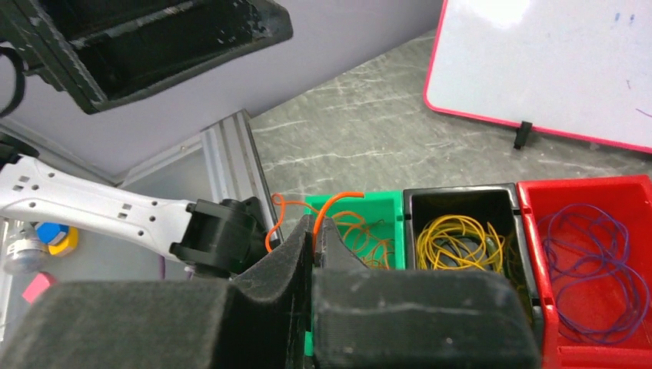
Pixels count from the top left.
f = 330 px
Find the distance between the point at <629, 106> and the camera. 15.0in
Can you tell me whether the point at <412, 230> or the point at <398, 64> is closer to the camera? The point at <412, 230>
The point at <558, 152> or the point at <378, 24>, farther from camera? The point at <378, 24>
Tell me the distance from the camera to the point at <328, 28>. 21.9in
